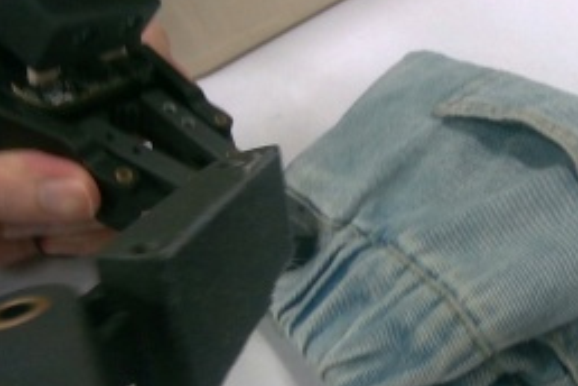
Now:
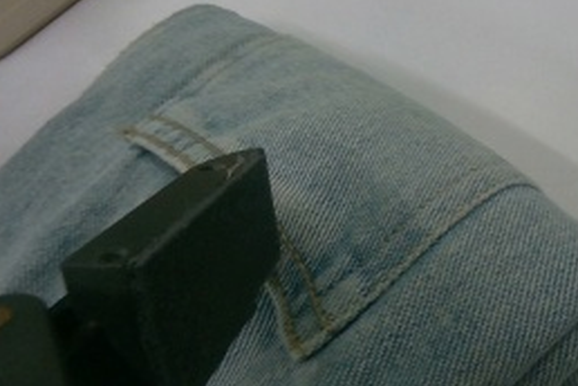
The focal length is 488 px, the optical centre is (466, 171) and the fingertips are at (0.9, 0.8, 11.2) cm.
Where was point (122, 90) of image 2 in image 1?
[418, 88]
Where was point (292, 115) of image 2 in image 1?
[561, 104]
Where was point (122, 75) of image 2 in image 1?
[412, 80]
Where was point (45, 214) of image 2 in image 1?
[376, 150]
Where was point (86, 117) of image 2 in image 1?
[396, 101]
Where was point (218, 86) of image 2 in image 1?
[490, 90]
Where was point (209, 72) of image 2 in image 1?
[474, 84]
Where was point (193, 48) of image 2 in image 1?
[457, 70]
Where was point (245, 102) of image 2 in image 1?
[522, 97]
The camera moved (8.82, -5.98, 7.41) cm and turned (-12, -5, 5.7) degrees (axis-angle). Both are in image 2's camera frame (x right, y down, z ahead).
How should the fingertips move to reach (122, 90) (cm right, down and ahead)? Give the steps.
In image 1: (418, 88)
Lens distortion: small
With the camera's turn undone = (418, 88) rotated by (12, 5, -5.7) degrees = (446, -18)
Shift in x = 446 - 122 = 324 px
Pixels from centre = 446 - 466 = -20 px
Depth = (focal length * move right - pixels from centre * move ahead) / shift = (488 * 8.82 - (-20) * 7.41) / 324 = (4304.16 - (-148.2)) / 324 = 4452.36 / 324 = 13.7 cm
Right of the camera = (x - centre x) * depth / focal length = (122 - 466) * 13.7 / 488 = -9.7 cm
Down from the camera = (y - centre y) * depth / focal length = (90 - 171) * 13.7 / 488 = -2.3 cm
From the fingertips = (right, down, depth) - fingertips = (-9.7, -2.3, 13.7) - (0.9, 0.8, 11.2) = (-10.6, -3.1, 2.5) cm
Is that point where the fingertips would close? no
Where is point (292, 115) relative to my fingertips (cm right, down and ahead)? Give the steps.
In image 1: (561, 104)
Lens distortion: small
With the camera's turn undone = (561, 104) rotated by (12, 5, -5.7) degrees = (600, -20)
Shift in x = 600 - 292 = 308 px
Pixels from centre = 600 - 466 = 134 px
Depth = (focal length * move right - pixels from centre * move ahead) / shift = (488 * 8.82 - 134 * 7.41) / 308 = (4304.16 - 992.94) / 308 = 3311.22 / 308 = 10.8 cm
Right of the camera = (x - centre x) * depth / focal length = (292 - 466) * 10.8 / 488 = -3.9 cm
Down from the camera = (y - centre y) * depth / focal length = (115 - 171) * 10.8 / 488 = -1.2 cm
From the fingertips = (right, down, depth) - fingertips = (-3.9, -1.2, 10.8) - (0.9, 0.8, 11.2) = (-4.8, -2.0, -0.4) cm
Is that point where the fingertips would close? no
